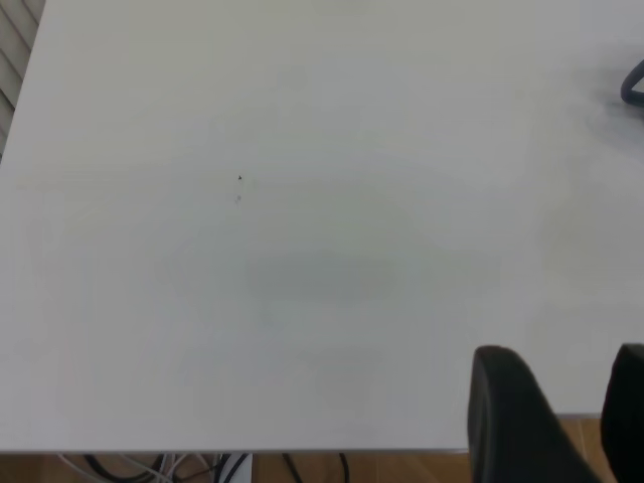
<question>Estimate the distance between the camera and point x=422, y=421. (in meters)</question>
<answer>About 0.450m.</answer>
<question>What's the distance to point x=385, y=166 from the camera position in meters?</question>
<answer>Around 0.551m.</answer>
<question>Which sits in front relative to the camera, point x=113, y=100 or point x=425, y=450?</question>
<answer>Point x=425, y=450 is closest.</answer>
<question>How far away from the viewer does point x=510, y=260 sit in meters?</question>
<answer>Estimated at 0.508m.</answer>
<question>How much farther into the scene does point x=515, y=129 lie than point x=416, y=417 in meters?</question>
<answer>I'd say 0.117m.</answer>
<question>how far point x=422, y=421 from point x=510, y=260
(in meters)</question>
<answer>Just about 0.153m.</answer>
